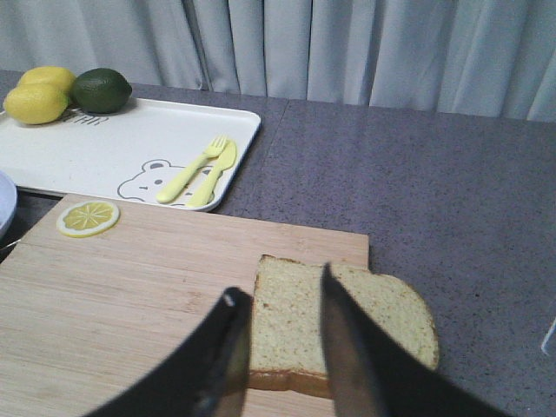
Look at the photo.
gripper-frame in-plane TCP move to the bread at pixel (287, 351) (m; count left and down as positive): [-0.004, 0.134]
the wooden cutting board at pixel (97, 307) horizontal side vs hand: left
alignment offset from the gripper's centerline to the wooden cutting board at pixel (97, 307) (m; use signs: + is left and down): [0.148, 0.135]
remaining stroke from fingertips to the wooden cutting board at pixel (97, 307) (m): 0.197
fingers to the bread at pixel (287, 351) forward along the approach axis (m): 0.145
